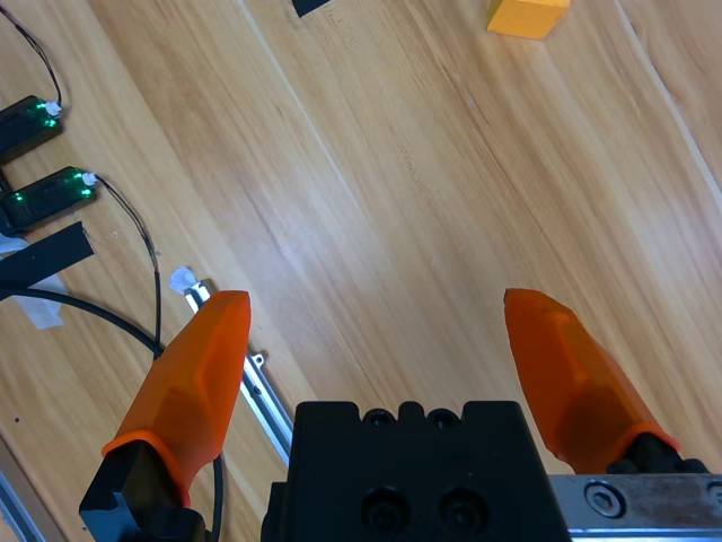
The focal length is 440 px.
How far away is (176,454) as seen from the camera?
3.57 inches

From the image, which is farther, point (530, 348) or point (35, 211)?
point (35, 211)

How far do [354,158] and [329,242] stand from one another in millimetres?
59

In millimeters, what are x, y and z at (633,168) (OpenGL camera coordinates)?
(185, 76, -298)

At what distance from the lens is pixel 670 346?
1.003 ft

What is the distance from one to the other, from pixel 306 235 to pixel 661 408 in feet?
0.912

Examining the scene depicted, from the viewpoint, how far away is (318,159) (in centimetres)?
30.1

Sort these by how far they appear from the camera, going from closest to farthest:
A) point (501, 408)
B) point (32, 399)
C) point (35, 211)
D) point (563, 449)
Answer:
point (501, 408) < point (563, 449) < point (35, 211) < point (32, 399)

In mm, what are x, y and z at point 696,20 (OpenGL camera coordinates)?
(222, 172, -291)

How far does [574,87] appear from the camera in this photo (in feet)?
0.967

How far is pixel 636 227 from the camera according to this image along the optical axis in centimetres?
30.0

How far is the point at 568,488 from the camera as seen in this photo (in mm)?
76

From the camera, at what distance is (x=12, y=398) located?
1.031 ft

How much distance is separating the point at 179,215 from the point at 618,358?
0.322m

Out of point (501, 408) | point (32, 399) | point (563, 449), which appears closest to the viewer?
point (501, 408)

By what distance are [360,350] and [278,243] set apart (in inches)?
3.69

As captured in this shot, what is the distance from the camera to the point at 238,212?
0.998 feet

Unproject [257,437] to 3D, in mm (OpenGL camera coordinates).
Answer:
(-73, -112, -314)

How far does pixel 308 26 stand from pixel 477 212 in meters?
0.170

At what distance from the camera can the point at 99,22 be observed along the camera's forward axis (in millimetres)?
296

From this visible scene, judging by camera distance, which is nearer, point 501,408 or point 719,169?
point 501,408

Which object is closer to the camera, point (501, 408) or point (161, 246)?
point (501, 408)

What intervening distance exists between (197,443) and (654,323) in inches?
12.49
